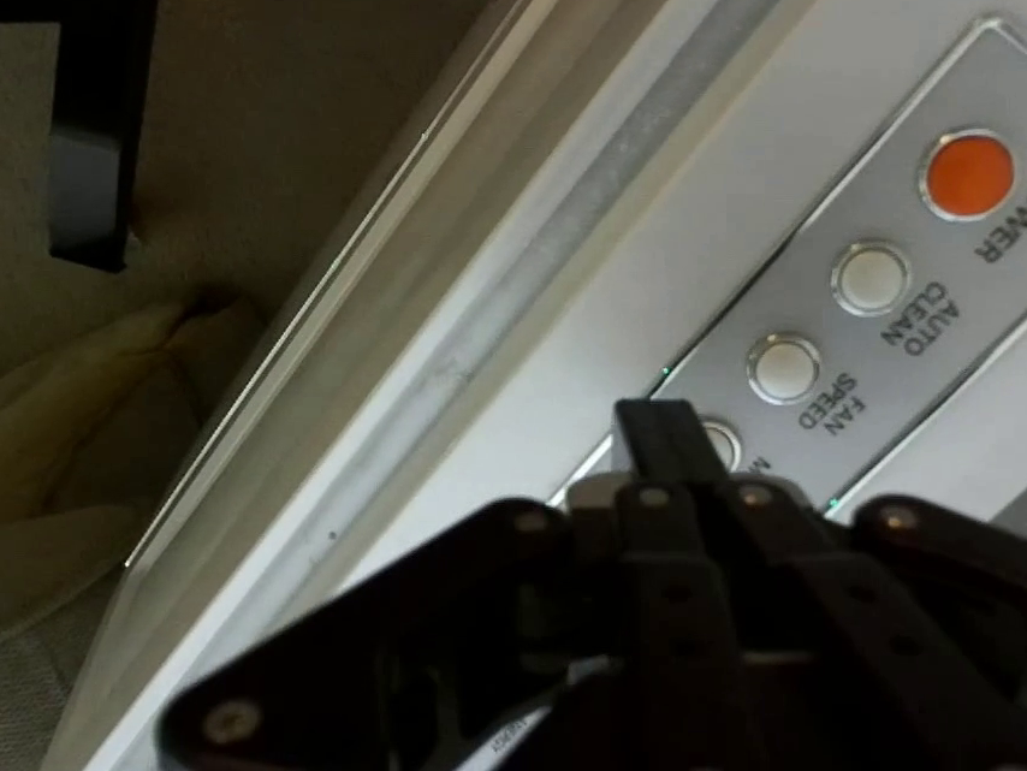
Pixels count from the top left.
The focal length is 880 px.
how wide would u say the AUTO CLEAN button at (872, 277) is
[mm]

16 millimeters

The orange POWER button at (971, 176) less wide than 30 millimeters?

yes

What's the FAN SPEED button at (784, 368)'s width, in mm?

15 millimeters

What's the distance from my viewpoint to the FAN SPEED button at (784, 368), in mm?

189 millimeters

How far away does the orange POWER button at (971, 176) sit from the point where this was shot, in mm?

172 millimeters

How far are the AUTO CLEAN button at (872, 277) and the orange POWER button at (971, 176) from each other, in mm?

26 millimeters

